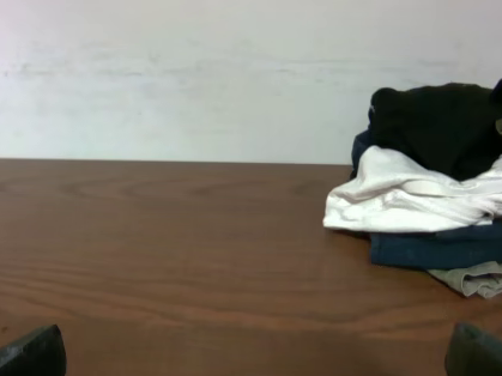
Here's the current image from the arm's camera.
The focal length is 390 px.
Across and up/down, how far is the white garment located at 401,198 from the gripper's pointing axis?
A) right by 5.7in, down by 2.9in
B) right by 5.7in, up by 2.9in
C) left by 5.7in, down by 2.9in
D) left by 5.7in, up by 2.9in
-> A) right by 5.7in, down by 2.9in
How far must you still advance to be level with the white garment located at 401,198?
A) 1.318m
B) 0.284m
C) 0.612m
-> B) 0.284m
